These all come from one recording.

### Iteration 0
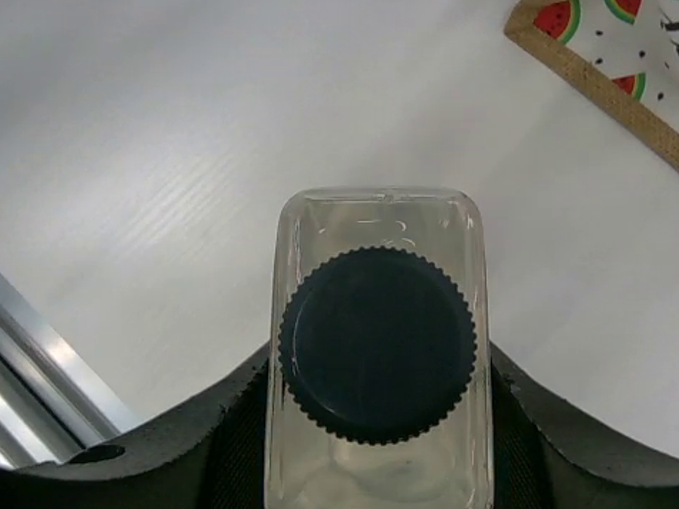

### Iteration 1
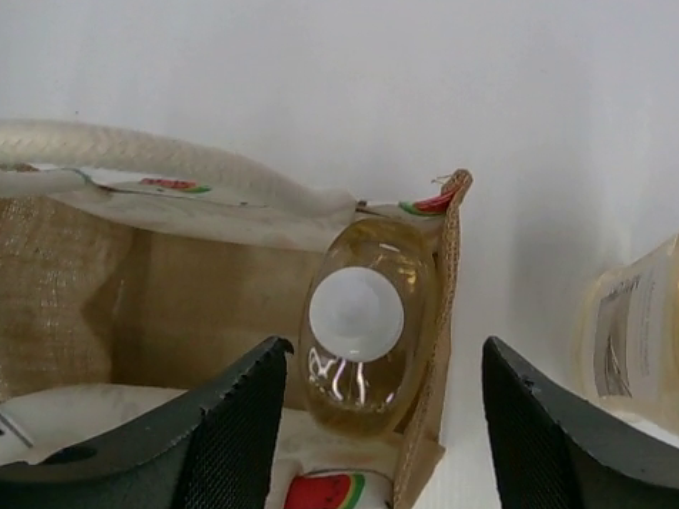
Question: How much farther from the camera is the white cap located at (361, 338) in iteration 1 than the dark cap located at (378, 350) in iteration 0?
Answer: 87 millimetres.

